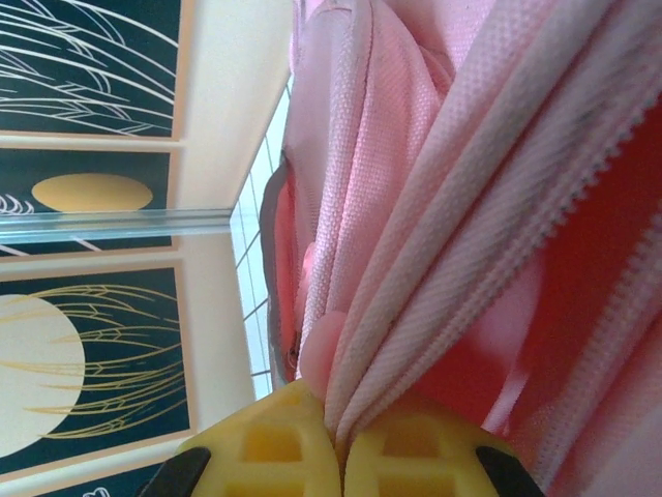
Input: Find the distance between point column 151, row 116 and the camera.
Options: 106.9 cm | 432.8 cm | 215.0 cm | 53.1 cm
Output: 53.1 cm
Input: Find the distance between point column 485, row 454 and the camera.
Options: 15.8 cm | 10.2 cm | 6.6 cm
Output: 6.6 cm
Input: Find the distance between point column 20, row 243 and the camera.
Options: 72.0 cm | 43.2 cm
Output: 72.0 cm
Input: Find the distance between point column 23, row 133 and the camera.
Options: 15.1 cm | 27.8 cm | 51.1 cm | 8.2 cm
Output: 51.1 cm
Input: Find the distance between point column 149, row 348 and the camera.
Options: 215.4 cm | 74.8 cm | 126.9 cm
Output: 74.8 cm
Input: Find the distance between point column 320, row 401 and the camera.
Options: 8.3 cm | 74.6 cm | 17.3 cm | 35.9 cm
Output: 8.3 cm
